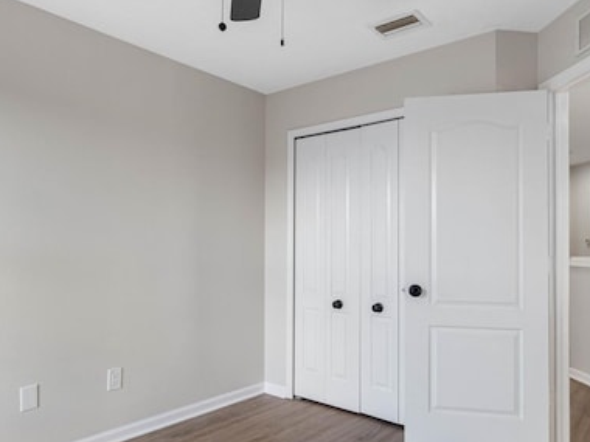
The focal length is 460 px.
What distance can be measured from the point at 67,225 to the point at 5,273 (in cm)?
41

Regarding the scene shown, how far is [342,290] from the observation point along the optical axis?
3.42 meters

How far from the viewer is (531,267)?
8.14 feet

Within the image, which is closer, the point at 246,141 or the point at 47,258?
the point at 47,258

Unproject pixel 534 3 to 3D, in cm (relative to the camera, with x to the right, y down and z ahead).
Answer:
(127, -114, 243)

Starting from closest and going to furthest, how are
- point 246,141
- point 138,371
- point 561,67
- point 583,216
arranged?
point 561,67 → point 138,371 → point 246,141 → point 583,216

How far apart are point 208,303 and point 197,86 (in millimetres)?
1597

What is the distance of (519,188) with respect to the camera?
8.30 ft

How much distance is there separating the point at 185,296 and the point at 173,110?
1306 mm

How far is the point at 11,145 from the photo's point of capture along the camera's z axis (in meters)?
2.51

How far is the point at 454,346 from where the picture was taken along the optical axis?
262cm

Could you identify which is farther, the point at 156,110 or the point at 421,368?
the point at 156,110

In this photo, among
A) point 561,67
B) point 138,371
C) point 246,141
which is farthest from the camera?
point 246,141

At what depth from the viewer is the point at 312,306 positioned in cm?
360

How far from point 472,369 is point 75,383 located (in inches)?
91.4

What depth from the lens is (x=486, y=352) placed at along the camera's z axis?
2.55 metres

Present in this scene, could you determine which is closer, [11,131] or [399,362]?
[11,131]

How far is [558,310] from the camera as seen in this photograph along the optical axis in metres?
2.47

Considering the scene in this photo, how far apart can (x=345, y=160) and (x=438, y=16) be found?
3.89 ft

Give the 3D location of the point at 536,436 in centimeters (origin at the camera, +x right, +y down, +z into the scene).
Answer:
(136, 121, 243)

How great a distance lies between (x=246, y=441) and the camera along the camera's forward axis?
2.84m

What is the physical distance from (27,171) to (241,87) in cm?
177

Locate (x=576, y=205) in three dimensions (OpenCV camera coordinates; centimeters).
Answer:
(390, -21, 616)
